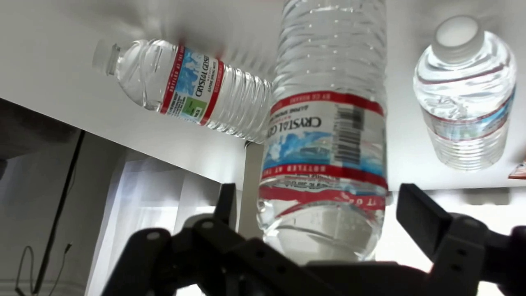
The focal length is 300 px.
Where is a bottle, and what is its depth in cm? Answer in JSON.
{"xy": [324, 144], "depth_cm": 13.3}
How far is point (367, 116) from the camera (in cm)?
14.1
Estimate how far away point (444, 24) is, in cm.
18.4
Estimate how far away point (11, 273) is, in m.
1.278
